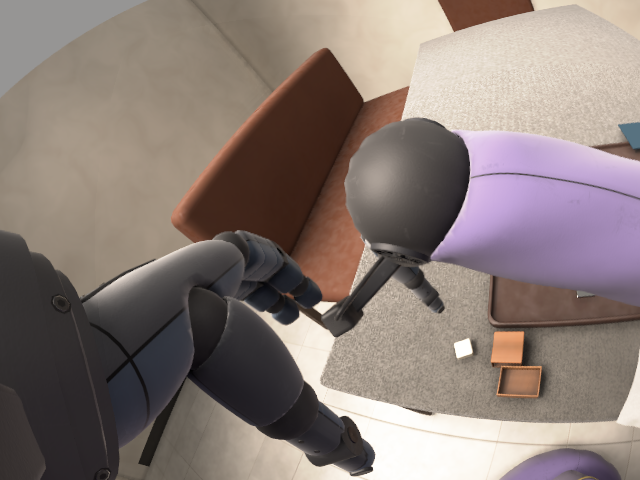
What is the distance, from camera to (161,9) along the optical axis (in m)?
2.071

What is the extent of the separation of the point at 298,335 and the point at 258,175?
1045mm

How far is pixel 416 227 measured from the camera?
11.2 cm

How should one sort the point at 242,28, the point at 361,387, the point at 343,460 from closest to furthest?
the point at 343,460 → the point at 361,387 → the point at 242,28

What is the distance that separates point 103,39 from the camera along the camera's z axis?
65.13 inches

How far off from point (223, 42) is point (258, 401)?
3.753 m

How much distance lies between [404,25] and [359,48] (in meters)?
0.544

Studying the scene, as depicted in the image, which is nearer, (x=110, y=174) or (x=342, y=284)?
(x=342, y=284)

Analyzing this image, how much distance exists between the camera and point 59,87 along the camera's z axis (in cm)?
141.9

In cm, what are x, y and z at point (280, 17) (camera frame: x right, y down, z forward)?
(-41.9, -236.3, 238.8)

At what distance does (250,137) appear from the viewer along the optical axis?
4.208 ft

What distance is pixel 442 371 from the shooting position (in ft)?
1.652

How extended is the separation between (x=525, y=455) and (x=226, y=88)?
3733mm

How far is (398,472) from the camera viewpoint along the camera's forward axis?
3.002 feet

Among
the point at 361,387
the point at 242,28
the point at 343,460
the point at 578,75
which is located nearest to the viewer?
the point at 343,460

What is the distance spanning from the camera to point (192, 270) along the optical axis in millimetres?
74

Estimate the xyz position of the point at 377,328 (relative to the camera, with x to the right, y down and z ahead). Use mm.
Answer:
(140, 215, 664)

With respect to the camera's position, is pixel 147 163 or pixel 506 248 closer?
pixel 506 248

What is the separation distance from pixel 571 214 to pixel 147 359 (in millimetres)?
129

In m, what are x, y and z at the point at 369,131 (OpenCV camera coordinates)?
(0.329, -0.721, 1.796)

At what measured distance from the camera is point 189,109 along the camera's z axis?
2.422 metres

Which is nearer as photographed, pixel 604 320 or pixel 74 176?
pixel 604 320

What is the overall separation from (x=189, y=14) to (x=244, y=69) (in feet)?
3.326
